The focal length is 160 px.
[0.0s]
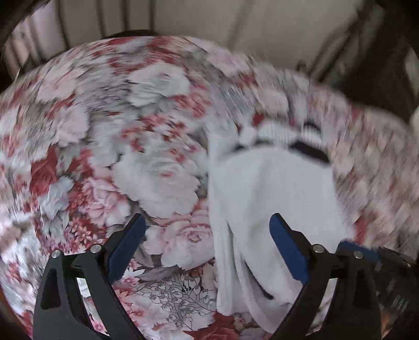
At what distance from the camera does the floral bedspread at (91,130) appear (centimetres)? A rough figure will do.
About 17 centimeters.
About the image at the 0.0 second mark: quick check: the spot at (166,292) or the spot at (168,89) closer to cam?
It looks like the spot at (166,292) is nearer.
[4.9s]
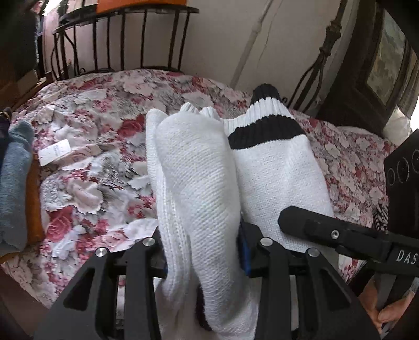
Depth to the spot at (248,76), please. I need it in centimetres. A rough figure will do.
I'd estimate 81 centimeters.
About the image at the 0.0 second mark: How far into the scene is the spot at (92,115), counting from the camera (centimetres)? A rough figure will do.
Looks like 17 centimeters.
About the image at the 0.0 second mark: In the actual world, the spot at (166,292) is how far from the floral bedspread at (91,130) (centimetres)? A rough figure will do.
I get 21 centimeters.
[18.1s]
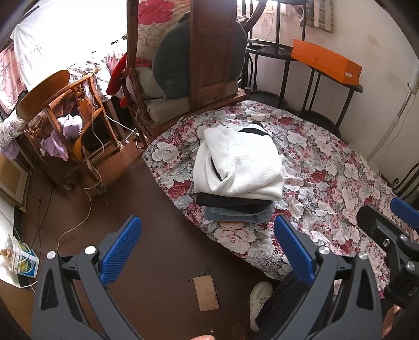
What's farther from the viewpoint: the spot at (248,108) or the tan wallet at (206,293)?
The spot at (248,108) is more distant.
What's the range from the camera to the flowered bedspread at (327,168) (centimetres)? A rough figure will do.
About 56 centimeters from the camera.
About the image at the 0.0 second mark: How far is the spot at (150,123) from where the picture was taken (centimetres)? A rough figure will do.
About 20 centimeters.
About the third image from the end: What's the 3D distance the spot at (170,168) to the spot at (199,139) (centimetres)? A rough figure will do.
It's about 5 centimeters.
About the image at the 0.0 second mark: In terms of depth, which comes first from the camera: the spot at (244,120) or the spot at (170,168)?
The spot at (170,168) is nearer the lens.
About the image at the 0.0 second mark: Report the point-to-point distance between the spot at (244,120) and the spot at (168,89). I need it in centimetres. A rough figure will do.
approx 12 centimeters
